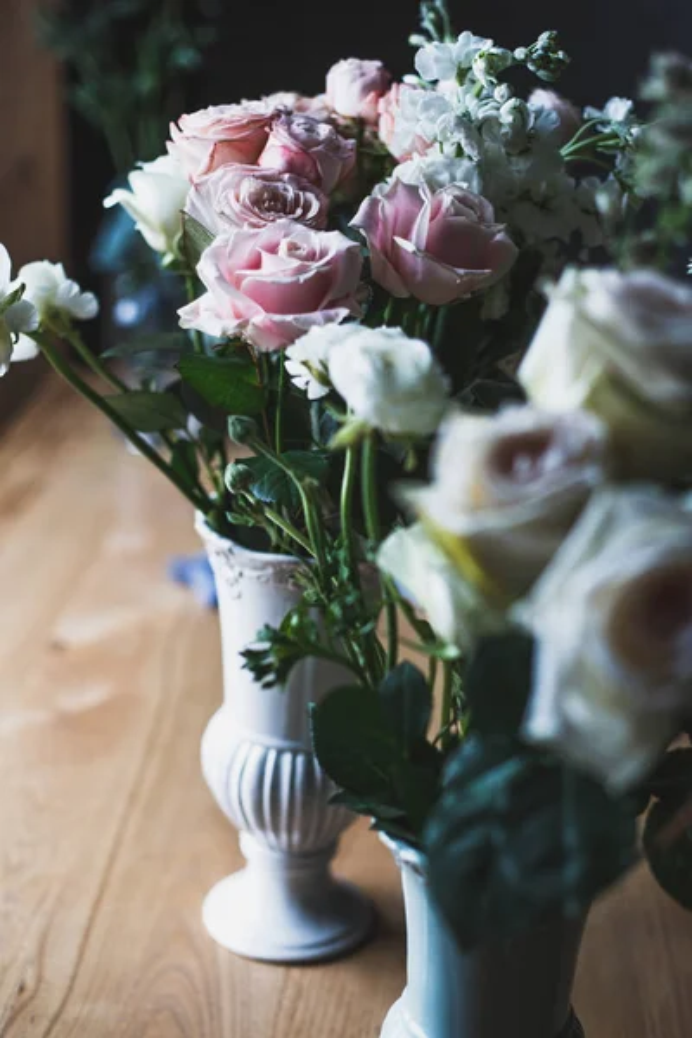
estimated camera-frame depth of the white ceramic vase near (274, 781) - 96.2 cm
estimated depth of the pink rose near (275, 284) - 74.5 cm
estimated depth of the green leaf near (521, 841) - 63.1 cm
